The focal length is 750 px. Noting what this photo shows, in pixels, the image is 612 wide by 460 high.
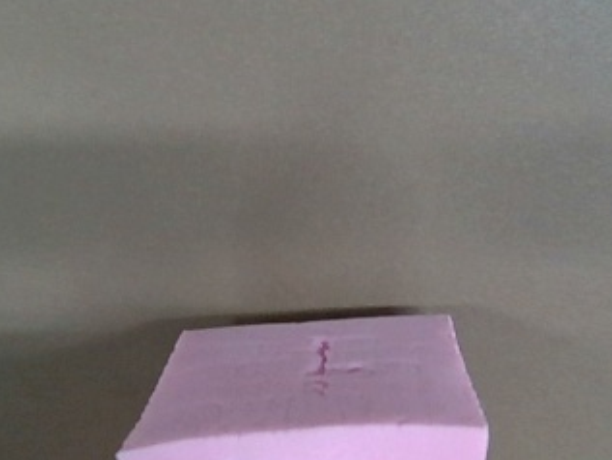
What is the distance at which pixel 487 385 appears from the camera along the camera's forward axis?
19.9cm

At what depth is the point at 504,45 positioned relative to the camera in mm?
178

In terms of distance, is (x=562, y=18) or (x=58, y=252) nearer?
(x=562, y=18)

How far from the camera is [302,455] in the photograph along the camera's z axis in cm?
12.4

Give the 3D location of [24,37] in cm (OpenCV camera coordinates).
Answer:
(-6.7, -4.6, 18.4)

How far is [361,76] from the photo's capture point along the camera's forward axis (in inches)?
7.13

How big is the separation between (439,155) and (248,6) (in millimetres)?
59

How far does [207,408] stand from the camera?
133 millimetres

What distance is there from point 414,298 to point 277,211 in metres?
0.042

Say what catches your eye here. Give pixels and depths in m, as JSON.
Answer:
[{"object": "pink block", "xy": [307, 428], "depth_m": 0.123}]

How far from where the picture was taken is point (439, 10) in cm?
17.7

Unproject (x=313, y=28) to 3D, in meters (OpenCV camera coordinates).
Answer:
(0.002, -0.048, 0.179)

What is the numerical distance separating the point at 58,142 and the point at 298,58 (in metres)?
0.063

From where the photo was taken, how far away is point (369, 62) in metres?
0.180

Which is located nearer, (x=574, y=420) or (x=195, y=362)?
(x=195, y=362)

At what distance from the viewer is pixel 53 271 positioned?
198 mm

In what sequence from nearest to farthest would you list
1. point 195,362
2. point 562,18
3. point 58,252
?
point 195,362, point 562,18, point 58,252

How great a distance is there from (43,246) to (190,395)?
78mm
